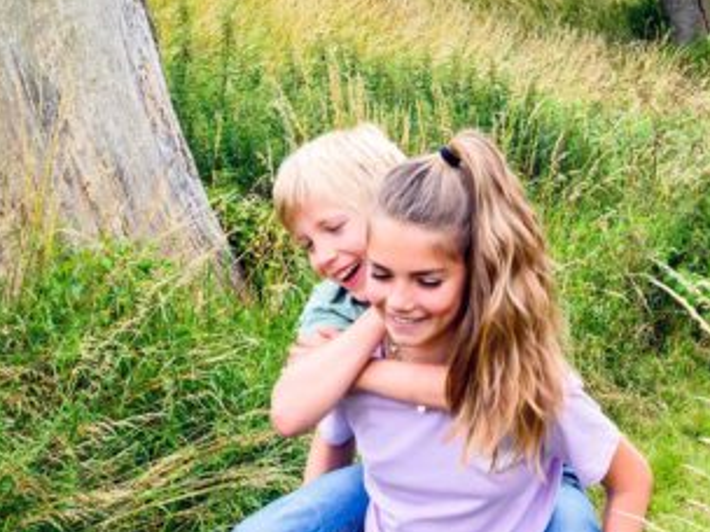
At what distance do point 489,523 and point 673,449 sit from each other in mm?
3601

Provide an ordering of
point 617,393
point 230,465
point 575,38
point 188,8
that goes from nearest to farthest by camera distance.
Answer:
point 230,465 < point 617,393 < point 188,8 < point 575,38

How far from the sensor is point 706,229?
7.47m

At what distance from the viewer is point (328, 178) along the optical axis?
2.61m

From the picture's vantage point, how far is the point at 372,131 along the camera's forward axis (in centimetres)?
278

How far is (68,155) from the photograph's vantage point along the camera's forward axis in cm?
483

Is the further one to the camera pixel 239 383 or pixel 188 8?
pixel 188 8

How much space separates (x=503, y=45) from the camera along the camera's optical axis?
1036 centimetres

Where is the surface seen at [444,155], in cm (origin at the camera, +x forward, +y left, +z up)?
(219, -16, 20)

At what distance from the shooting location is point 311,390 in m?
2.32

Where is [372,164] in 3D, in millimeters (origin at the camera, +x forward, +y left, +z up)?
(2651, -39, 215)

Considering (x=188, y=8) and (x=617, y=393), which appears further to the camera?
(x=188, y=8)

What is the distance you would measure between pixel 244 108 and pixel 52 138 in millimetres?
2006

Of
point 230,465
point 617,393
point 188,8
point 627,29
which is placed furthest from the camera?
point 627,29

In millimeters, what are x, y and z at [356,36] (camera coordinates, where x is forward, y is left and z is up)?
(8880, -15, 1633)

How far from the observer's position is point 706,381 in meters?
6.47

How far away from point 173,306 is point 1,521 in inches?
43.6

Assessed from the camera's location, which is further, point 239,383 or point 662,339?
point 662,339

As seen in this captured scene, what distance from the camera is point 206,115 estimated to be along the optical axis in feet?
21.1

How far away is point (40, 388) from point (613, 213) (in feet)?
12.9

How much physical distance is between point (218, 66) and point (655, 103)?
396cm

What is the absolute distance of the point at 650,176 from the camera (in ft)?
25.4

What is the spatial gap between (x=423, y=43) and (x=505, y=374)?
25.2 feet
